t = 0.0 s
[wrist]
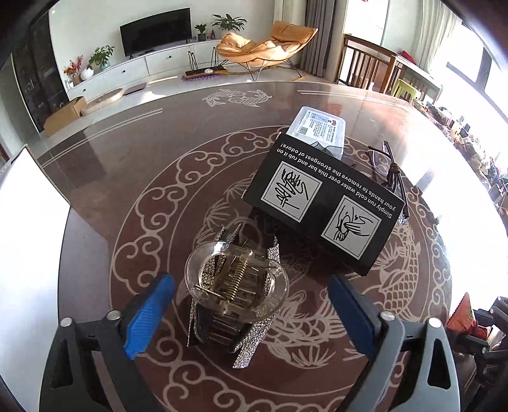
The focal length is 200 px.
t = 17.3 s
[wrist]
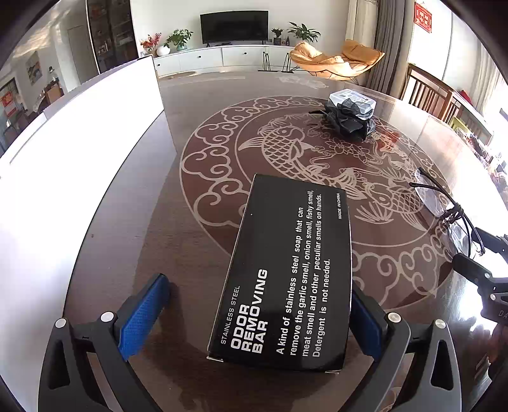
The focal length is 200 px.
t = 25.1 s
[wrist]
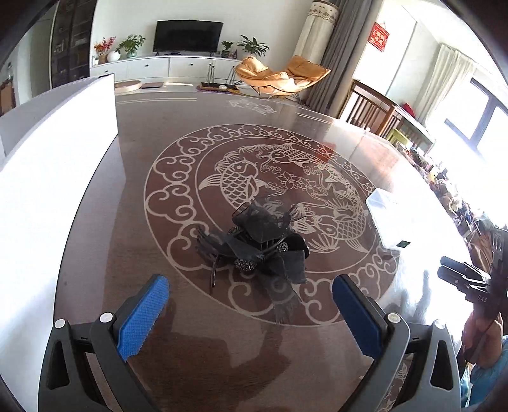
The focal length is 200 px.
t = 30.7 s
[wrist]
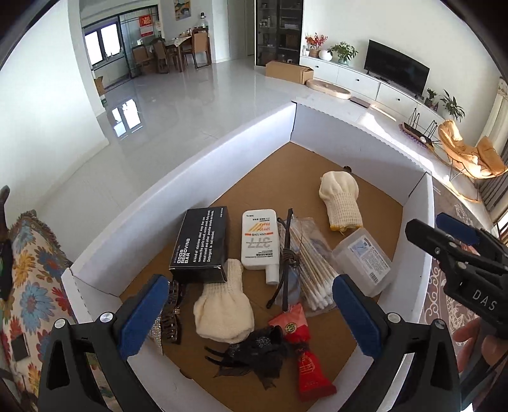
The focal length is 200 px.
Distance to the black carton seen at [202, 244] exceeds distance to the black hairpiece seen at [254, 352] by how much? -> ~53 millimetres
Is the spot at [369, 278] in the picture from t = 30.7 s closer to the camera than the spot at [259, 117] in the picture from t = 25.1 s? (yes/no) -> Yes
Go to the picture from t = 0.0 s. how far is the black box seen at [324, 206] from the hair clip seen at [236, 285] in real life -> ~73 millimetres
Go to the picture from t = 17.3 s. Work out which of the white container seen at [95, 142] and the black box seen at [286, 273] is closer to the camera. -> The black box
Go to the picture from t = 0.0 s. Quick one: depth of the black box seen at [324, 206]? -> ~118 millimetres
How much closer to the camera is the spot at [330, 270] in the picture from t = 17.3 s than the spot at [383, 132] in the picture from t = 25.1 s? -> 1537 millimetres
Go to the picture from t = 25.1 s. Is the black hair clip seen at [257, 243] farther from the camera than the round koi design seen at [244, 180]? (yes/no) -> No
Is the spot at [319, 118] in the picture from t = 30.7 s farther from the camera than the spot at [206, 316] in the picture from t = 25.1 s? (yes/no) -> Yes
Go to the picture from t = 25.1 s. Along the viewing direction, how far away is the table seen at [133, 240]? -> ~147 millimetres
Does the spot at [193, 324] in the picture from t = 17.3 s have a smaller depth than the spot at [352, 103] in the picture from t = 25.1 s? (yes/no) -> Yes
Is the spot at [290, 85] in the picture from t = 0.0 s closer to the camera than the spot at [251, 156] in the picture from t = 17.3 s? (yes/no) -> No
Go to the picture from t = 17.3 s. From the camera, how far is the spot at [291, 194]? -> ~118 millimetres
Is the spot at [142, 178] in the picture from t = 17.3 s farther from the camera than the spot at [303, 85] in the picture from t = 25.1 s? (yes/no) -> No
